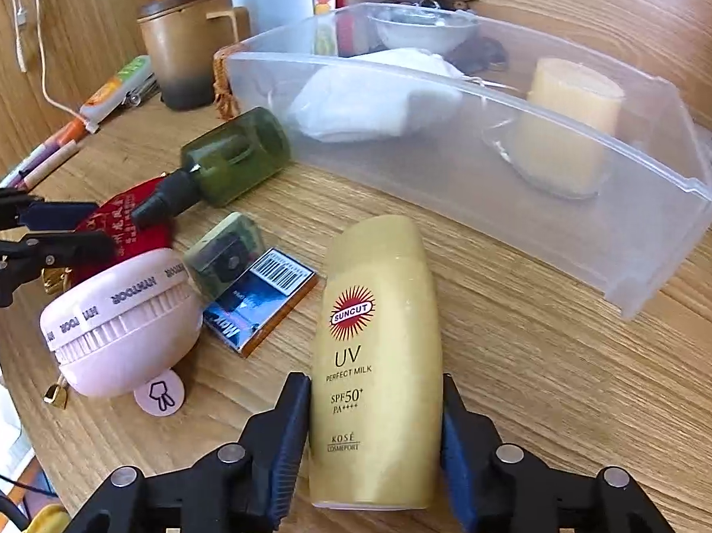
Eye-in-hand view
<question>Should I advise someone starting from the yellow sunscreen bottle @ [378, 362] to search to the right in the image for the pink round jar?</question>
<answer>no</answer>
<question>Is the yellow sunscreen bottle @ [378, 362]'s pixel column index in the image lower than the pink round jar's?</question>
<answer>no</answer>
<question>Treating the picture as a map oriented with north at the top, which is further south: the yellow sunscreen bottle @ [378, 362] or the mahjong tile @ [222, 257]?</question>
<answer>the yellow sunscreen bottle</answer>
